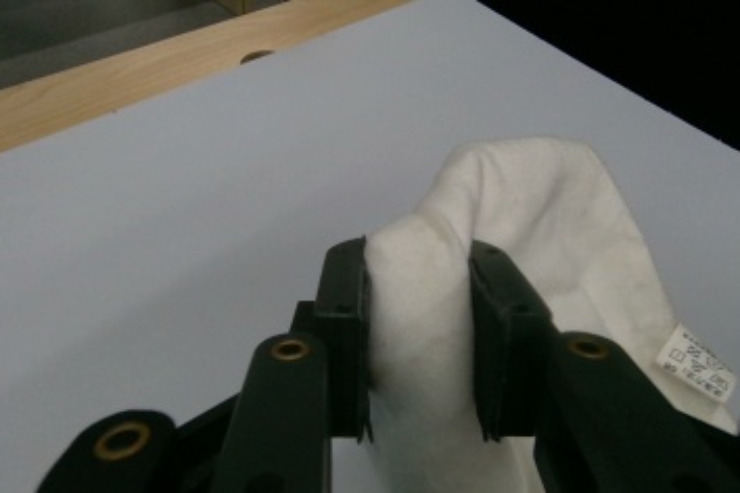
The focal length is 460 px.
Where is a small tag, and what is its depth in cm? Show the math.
Location: (715, 381)
Opposite edges: (688, 383), (709, 351)
Size in pixels = sqrt((709 - 688)^2 + (383 - 351)^2) = 38 px
True size ≈ 1.2 cm
Depth = focal length * true size / size in pixels = 460 * 1.2 / 38 = 14.5 cm
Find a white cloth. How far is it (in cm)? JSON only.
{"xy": [523, 195], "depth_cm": 11.2}
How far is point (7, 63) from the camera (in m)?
1.215
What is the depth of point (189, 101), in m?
0.343
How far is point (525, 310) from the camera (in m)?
0.075
